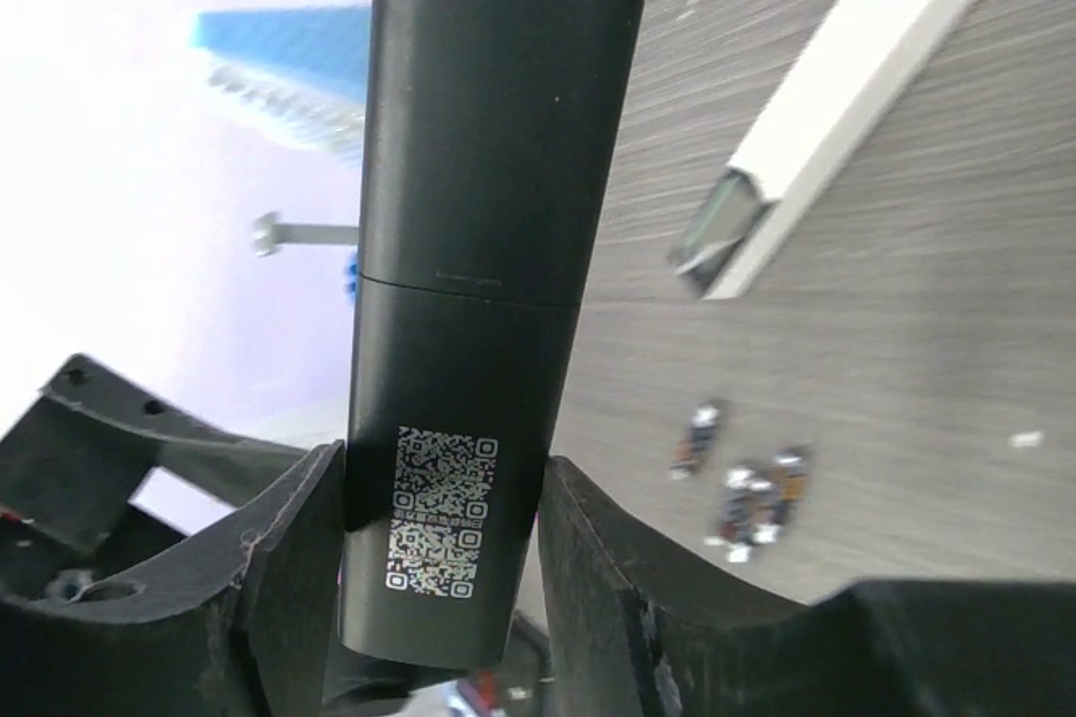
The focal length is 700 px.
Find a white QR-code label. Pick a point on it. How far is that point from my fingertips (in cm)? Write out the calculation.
Where the fingertips would meet: pixel (441, 469), depth ≈ 14.9 cm
White QR-code label: pixel (445, 461), depth ≈ 13.2 cm
Ahead = object depth − fingertip depth = 13.2 − 14.9 = -1.7 cm
Right of the fingertips ≈ 0.1 cm
Down from the fingertips ≈ -0.3 cm
Distance = √(ahead² + right² + down²) = √((-1.7)² + 0.1² + (-0.3)²) = 1.7 cm
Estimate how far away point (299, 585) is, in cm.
10.1
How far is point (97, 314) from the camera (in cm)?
67.9
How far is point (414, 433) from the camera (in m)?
0.13
